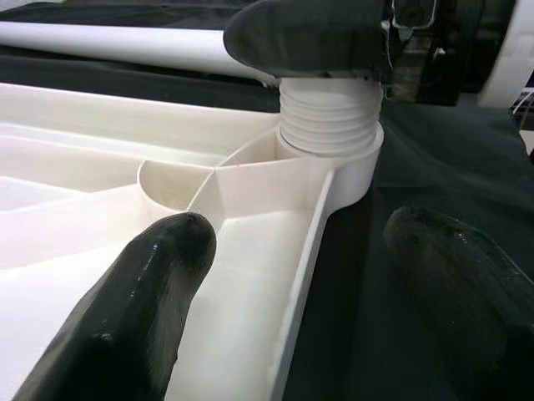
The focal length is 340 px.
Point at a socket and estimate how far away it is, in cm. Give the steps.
Location: (331, 126)
Endpoints: (280, 117), (378, 117)
Size in the image = 378 - 280 = 98 px
True size ≈ 4.9 cm
Distance = focal length · true size / size in the image = 340 · 4.9 / 98 = 17.0 cm
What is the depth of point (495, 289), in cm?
6.3
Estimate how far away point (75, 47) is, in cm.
34.1
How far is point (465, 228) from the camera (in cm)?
7.8
